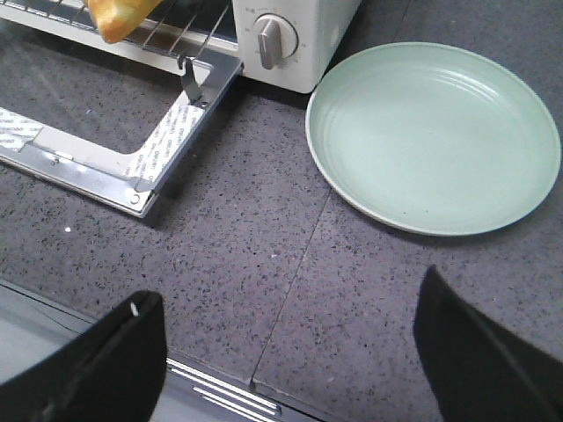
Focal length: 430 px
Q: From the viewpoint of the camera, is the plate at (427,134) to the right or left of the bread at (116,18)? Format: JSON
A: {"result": "right"}
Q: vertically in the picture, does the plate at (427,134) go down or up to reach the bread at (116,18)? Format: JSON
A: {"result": "up"}
